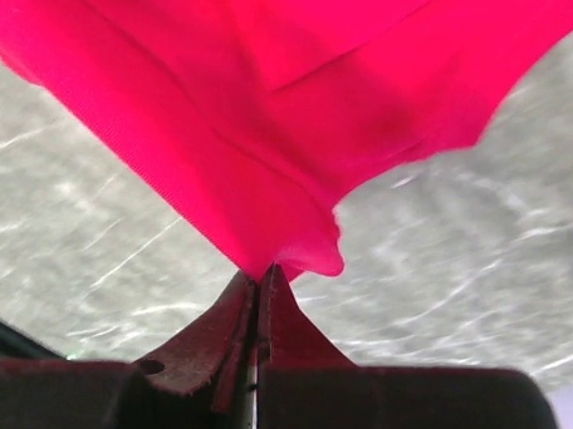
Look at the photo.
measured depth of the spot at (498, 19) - 0.196 m
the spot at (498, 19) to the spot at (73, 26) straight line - 0.161 m
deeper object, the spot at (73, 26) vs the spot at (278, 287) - the spot at (73, 26)
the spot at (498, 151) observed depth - 0.255 m
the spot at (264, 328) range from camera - 0.095 m
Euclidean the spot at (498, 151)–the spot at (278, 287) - 0.182 m
